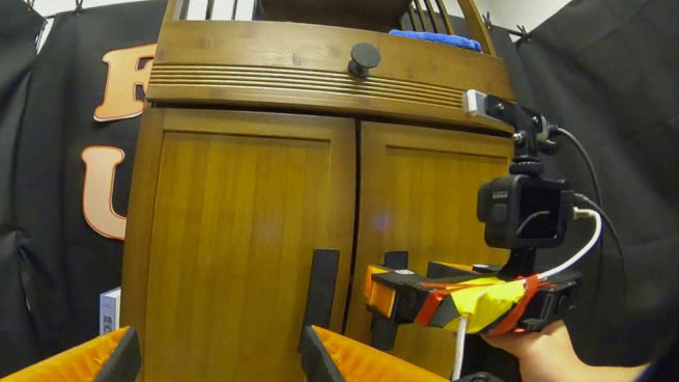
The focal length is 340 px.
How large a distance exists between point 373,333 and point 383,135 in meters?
0.295

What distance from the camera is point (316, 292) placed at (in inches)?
14.57

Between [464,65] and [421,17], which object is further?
[421,17]

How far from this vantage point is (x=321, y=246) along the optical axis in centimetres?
40.3

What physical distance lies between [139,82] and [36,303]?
0.910 metres

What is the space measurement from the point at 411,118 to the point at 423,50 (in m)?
0.131

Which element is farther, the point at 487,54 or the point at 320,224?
the point at 487,54

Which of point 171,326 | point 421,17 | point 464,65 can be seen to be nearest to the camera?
point 171,326

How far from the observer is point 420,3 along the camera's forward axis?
0.779m

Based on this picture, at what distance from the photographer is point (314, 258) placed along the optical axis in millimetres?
376

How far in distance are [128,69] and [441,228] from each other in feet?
3.398

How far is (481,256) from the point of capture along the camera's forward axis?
18.62 inches

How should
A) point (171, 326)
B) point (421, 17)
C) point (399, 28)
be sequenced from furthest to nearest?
1. point (399, 28)
2. point (421, 17)
3. point (171, 326)

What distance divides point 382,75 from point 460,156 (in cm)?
17.5

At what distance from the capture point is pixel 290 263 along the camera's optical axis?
391 mm

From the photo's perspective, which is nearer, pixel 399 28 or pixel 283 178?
pixel 283 178

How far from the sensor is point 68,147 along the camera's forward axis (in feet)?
2.574

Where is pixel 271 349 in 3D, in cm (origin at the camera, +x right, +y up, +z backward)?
(-7.1, -23.2, -38.0)

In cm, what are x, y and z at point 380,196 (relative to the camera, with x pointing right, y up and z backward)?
(5.5, -0.9, -43.6)

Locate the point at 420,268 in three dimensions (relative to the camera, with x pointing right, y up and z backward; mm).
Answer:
(121, -121, -455)

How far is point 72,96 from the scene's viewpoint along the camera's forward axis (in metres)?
0.798

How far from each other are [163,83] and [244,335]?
0.387 meters

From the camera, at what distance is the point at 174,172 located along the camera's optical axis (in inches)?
14.13
